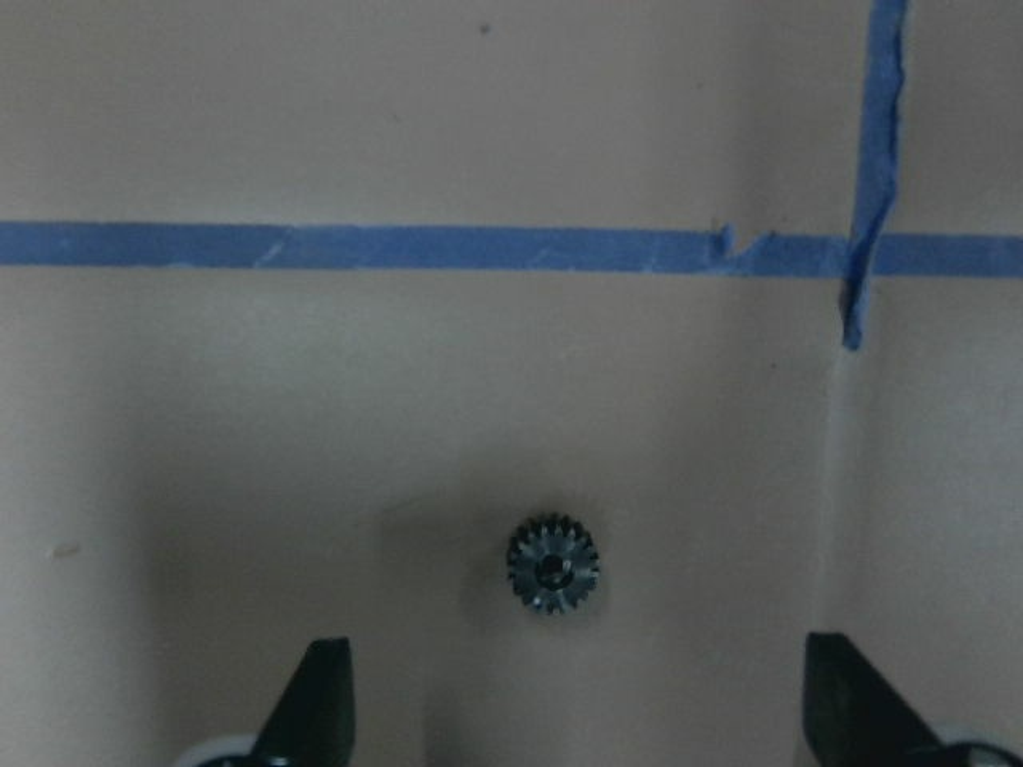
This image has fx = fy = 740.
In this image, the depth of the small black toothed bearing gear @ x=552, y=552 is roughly 7.0 in.
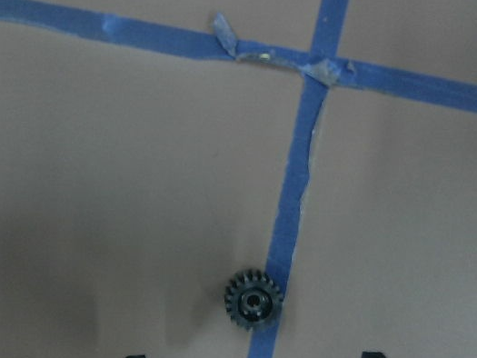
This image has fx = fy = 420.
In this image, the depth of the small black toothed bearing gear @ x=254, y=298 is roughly 6.6 in.
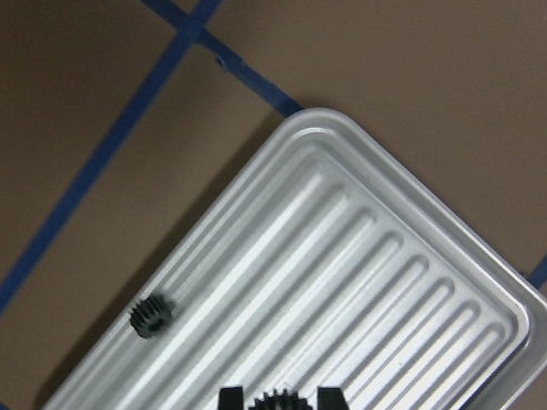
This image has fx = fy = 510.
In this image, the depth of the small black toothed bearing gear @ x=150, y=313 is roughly 10.7 in.
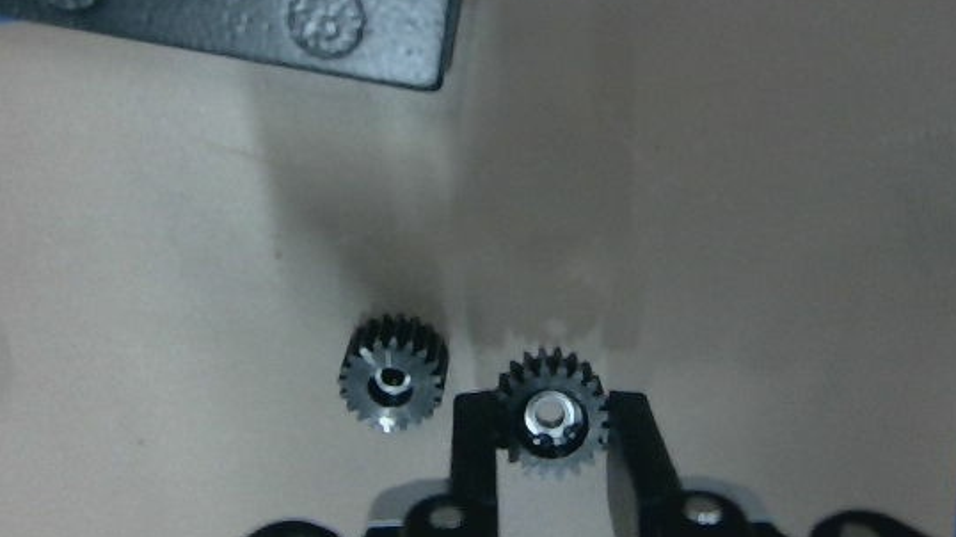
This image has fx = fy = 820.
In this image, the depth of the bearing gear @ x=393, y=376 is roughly 6.7 in.
